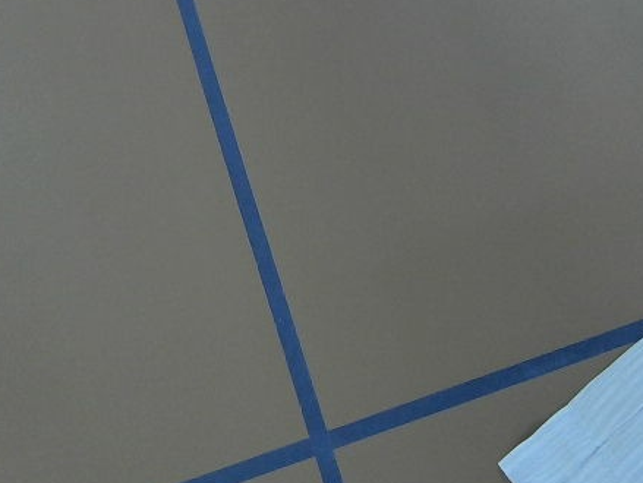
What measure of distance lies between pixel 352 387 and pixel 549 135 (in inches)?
7.13

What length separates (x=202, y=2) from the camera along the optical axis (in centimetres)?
41.2

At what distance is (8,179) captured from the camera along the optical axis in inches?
15.82

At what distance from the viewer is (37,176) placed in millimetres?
401

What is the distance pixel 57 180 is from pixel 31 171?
0.017 m

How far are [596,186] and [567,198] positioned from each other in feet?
0.060

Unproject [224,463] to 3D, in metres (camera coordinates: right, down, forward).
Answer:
(-0.051, 0.117, 0.367)

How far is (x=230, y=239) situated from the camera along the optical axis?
38.7 cm

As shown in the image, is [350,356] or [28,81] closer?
[350,356]

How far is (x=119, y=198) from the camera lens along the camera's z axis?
0.395 metres

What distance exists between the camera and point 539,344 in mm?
366

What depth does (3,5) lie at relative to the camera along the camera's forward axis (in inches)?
16.56

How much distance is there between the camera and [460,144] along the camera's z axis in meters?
0.387

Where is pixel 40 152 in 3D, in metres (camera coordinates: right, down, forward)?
(-0.163, -0.052, 0.403)

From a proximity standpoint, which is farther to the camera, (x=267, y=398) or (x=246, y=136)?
(x=246, y=136)

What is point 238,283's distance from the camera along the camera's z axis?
0.383 meters

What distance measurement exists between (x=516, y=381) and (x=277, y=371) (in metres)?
0.128

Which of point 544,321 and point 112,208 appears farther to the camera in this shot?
point 112,208

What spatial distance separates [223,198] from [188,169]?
2.7cm

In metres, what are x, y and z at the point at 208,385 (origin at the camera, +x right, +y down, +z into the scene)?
(-0.061, 0.078, 0.375)

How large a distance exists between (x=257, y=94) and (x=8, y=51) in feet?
0.504
